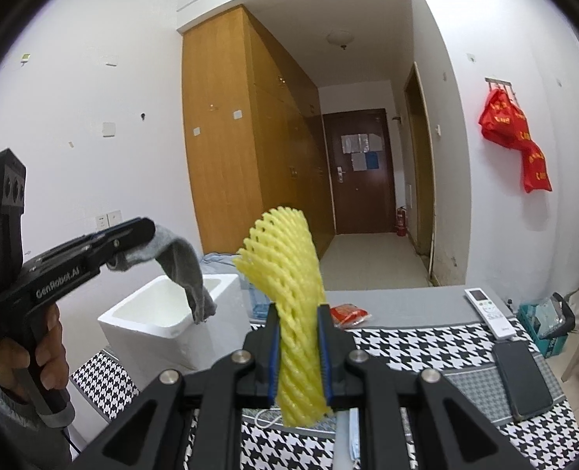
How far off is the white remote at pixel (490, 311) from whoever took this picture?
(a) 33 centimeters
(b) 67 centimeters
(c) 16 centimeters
(a)

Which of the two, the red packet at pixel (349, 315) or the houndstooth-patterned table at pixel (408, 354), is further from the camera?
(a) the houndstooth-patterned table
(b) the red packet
(b)

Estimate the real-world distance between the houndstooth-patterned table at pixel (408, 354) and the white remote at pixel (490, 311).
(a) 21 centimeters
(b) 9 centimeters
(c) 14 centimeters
(a)

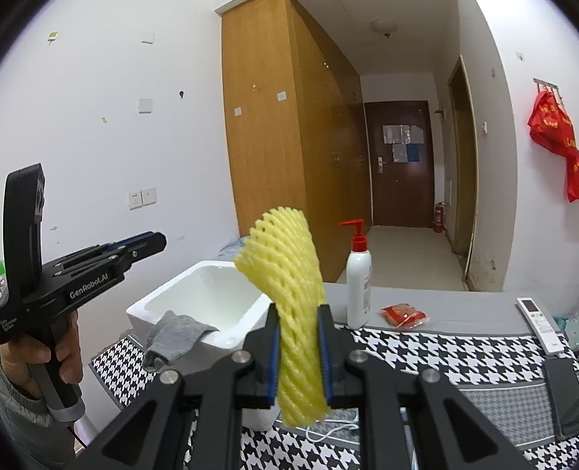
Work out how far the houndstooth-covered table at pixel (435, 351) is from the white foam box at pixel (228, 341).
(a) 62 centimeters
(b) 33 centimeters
(b)

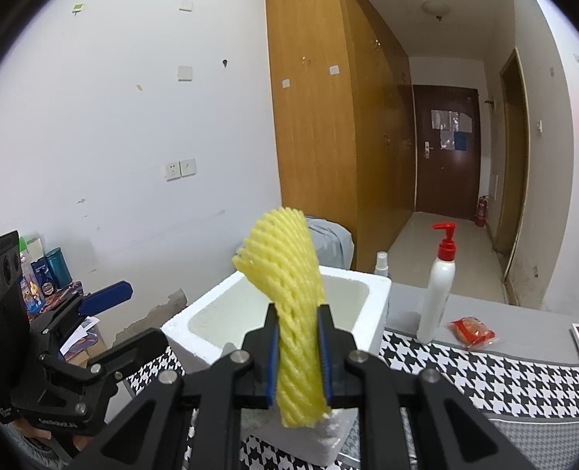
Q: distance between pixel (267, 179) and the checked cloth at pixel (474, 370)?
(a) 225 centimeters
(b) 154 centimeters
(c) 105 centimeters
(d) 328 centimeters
(b)

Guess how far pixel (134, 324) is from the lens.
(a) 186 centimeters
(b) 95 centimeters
(b)

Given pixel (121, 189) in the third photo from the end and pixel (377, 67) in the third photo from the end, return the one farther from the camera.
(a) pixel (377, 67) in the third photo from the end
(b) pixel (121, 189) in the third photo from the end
(a)

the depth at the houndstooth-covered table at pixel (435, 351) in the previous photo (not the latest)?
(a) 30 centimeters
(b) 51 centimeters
(a)

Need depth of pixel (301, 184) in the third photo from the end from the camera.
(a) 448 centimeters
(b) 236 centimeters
(b)

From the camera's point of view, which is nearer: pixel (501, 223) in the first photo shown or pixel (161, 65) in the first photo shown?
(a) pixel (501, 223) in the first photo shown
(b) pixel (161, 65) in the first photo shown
(a)

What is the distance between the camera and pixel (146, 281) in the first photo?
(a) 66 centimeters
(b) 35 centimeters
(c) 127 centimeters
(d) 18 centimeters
(c)

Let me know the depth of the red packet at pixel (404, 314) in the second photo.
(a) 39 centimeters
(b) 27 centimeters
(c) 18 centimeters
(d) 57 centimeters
(a)

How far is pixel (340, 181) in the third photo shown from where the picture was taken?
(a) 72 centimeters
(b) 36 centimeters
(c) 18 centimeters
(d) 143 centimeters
(d)

